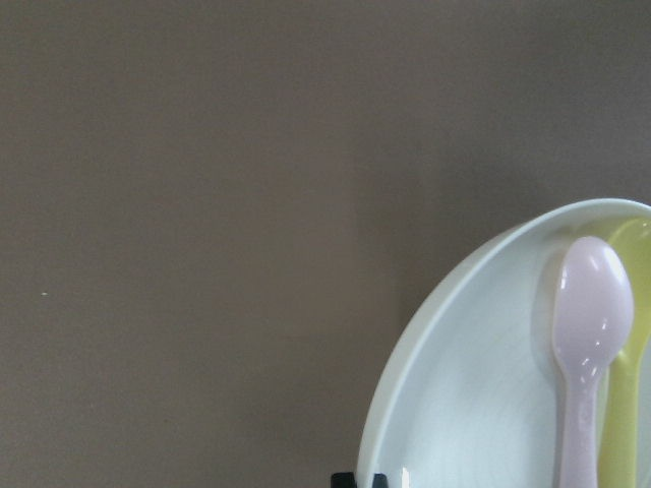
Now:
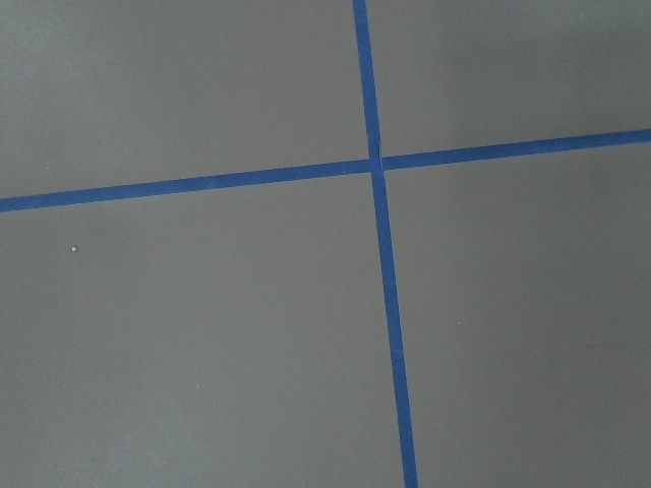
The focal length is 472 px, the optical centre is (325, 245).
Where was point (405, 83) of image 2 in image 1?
out of view
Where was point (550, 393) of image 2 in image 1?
[228, 416]
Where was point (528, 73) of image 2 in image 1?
out of view
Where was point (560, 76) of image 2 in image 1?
out of view
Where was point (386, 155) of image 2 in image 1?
out of view
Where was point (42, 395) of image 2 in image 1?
out of view
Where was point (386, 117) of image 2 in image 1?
out of view
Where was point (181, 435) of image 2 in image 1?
out of view
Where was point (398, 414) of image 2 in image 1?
out of view
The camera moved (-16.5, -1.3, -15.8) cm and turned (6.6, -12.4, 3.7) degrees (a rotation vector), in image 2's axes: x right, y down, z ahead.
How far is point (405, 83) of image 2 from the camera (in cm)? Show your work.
In image 1: out of view, so can't triangulate
Depth ≈ 36.0 cm
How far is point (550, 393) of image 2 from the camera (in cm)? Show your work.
In image 1: (228, 416)
Lens distortion: small
Without the rotation = (228, 416) rotated by (-6.6, 12.4, -3.7) degrees = (343, 480)
Disparity in x = 343 - 550 = -207 px
Pixels from centre = 343 - 325 = 18 px
Depth = (focal length * move right - pixels from centre * move ahead) / disparity = (472 * (-16.5) - 18 * (-15.8)) / (-207) = (-7788 - (-284.4)) / (-207) = -7503.6 / (-207) = 36.2 cm
